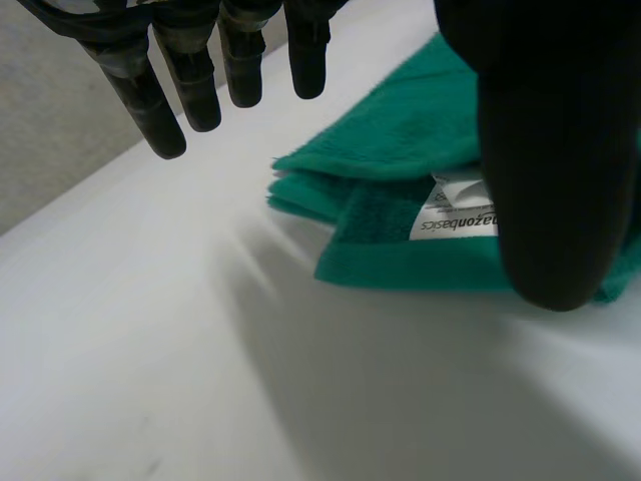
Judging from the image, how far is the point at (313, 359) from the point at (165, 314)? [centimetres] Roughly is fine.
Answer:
The actual distance between the point at (313, 359) and the point at (165, 314) is close to 11 centimetres.
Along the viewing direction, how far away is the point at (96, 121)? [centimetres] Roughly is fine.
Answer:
The point at (96, 121) lies at roughly 61 centimetres from the camera.
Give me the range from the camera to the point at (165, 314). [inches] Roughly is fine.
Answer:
The depth of the point at (165, 314) is 9 inches.
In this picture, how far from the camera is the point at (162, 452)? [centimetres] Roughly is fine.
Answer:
The estimated depth of the point at (162, 452) from the camera is 16 centimetres.
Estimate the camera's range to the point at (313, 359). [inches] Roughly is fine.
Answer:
The point at (313, 359) sits 6 inches from the camera.
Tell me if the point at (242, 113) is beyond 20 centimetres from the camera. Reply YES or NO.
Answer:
YES
